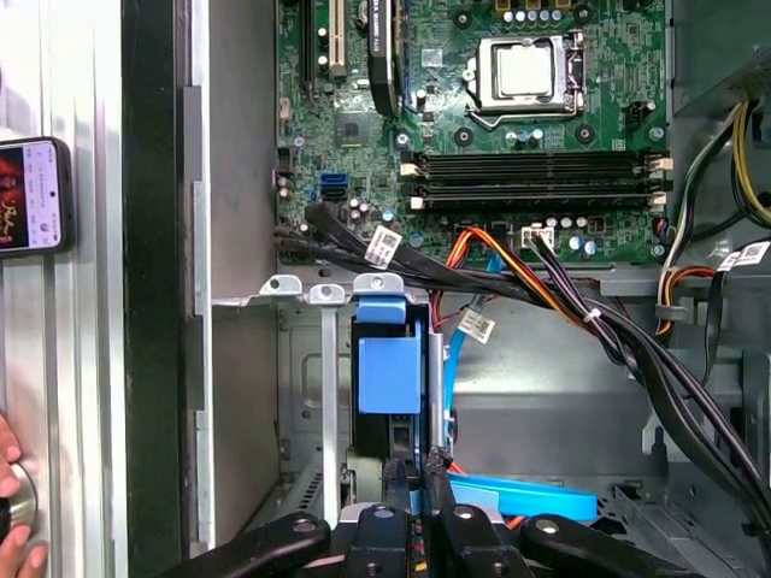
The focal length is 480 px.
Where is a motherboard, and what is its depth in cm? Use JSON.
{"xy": [510, 117], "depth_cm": 29.5}
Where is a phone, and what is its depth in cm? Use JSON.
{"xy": [36, 165], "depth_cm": 32.3}
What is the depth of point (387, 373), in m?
0.165
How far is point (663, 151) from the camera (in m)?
0.283
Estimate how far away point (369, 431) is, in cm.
16.9
